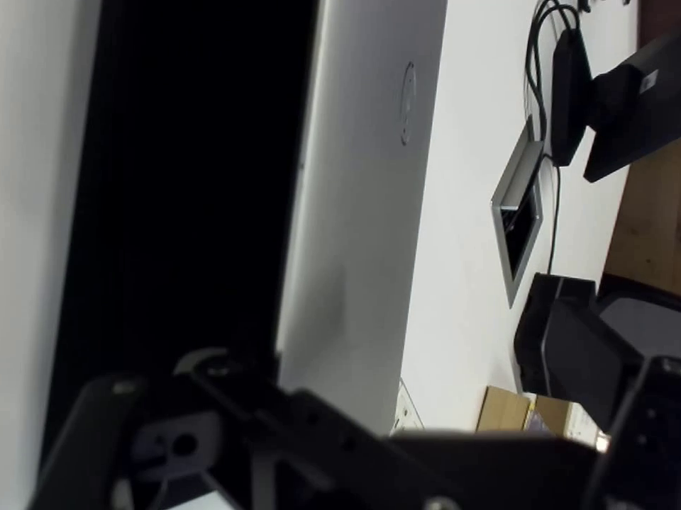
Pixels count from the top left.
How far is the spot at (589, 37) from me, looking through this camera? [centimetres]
84.6
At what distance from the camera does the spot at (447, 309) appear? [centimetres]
47.2
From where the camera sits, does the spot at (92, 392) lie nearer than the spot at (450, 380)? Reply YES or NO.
YES
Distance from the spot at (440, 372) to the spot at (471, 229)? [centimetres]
13.9
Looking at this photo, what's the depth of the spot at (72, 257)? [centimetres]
17.3
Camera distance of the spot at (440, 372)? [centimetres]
47.5
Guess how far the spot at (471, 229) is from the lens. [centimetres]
50.4
